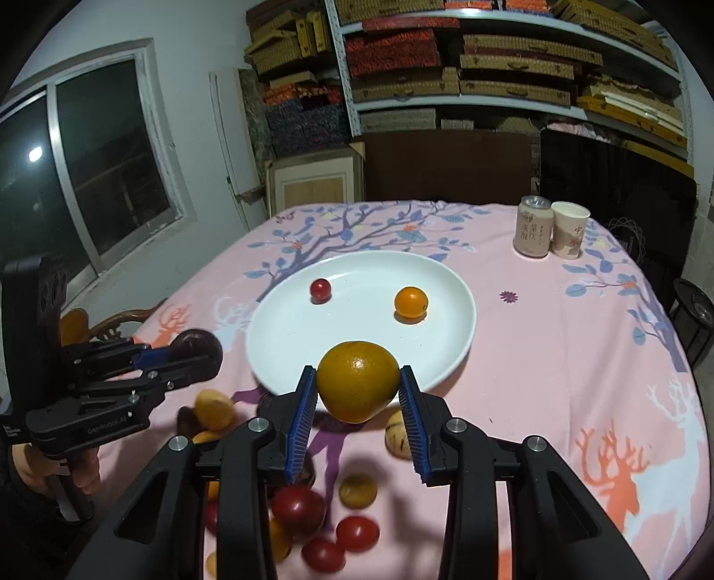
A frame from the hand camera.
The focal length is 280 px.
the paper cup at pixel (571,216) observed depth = 320 millimetres.
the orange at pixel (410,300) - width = 37 millimetres.
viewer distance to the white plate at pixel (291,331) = 330 millimetres.
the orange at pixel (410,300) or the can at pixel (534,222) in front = The orange.
